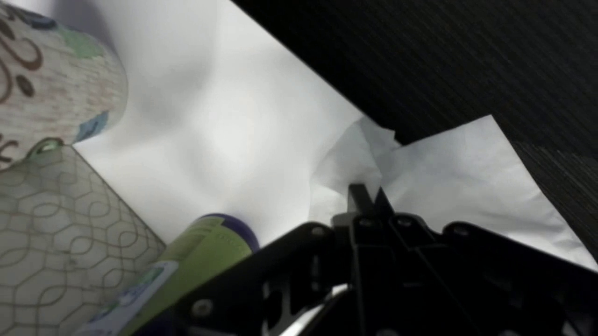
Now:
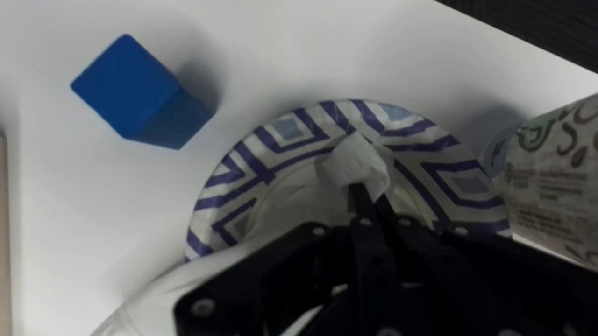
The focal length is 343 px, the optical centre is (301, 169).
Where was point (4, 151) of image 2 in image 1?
out of view
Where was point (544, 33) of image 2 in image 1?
out of view
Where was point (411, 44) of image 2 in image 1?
out of view
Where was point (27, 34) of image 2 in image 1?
out of view
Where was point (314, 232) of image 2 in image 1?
on the gripper
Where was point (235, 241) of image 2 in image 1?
out of view
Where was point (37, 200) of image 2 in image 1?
out of view
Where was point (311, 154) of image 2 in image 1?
out of view
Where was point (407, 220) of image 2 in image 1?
on the gripper
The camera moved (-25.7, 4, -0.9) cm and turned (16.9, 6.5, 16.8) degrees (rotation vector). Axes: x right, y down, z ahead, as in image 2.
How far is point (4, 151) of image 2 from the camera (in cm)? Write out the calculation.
Same point in image 1: out of view, so can't triangulate
Depth ≈ 18.2 cm
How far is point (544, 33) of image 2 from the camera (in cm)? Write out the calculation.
Same point in image 1: out of view, so can't triangulate
Depth ≈ 100.4 cm
